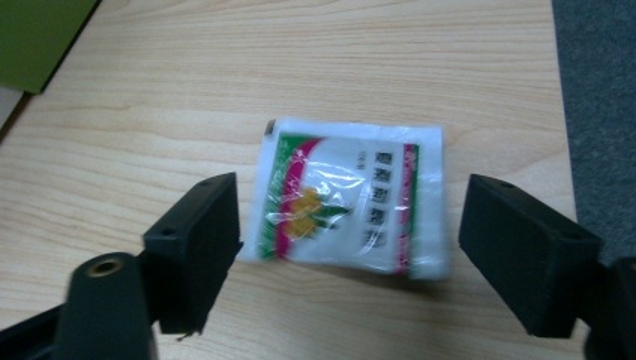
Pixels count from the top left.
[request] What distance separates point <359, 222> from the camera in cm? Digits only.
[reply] 12.9
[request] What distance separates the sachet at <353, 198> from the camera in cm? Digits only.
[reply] 13.2
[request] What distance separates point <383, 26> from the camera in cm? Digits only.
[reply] 18.2
